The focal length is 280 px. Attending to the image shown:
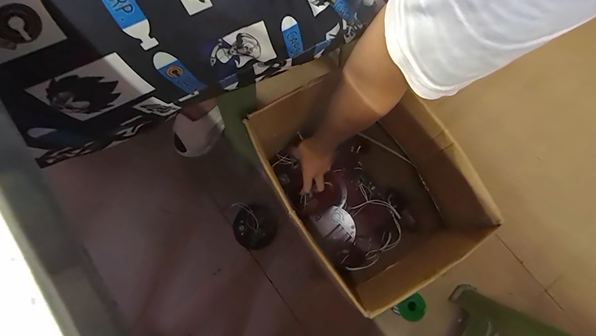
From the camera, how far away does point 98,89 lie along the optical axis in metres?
0.224

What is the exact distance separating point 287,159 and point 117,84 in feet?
1.630

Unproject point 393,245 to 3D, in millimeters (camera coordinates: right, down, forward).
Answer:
(247, 199, 717)

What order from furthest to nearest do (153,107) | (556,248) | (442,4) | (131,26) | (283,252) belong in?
(556,248) → (283,252) → (153,107) → (131,26) → (442,4)

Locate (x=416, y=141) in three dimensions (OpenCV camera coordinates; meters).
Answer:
(0.234, -0.052, 0.548)

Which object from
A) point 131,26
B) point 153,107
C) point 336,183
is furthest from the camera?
point 336,183

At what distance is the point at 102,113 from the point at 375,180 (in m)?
0.668

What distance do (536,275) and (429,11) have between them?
1.031 metres

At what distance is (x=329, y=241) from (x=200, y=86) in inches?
21.43

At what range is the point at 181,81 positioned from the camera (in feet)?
0.847

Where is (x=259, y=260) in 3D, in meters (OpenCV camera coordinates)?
(-0.114, 0.275, 0.827)

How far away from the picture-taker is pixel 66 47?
0.202 metres

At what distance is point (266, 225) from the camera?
782 mm

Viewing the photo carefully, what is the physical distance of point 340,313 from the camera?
0.736 metres

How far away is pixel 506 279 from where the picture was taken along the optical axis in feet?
2.723

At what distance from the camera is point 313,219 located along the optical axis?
2.385 ft

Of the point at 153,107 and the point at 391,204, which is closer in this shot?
the point at 153,107

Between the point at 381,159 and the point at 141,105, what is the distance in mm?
618

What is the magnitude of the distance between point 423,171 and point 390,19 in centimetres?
40.1

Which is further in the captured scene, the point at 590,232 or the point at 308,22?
the point at 590,232

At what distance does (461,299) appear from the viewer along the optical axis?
758 mm

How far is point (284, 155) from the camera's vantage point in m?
0.726

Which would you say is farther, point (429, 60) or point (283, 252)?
point (283, 252)
